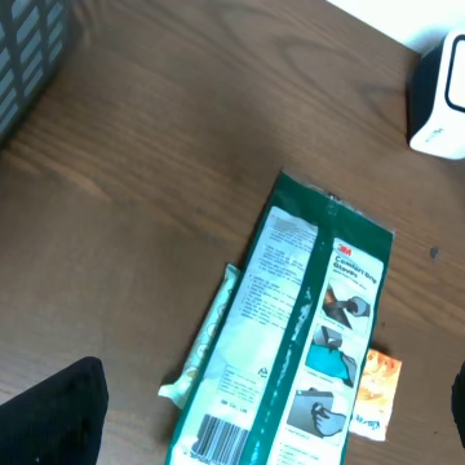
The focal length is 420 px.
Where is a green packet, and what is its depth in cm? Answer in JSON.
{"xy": [269, 406], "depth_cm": 32.6}
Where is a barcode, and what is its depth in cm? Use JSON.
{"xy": [220, 437], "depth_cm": 30.8}
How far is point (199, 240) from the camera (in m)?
0.388
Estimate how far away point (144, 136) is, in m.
0.395
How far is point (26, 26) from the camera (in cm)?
25.5
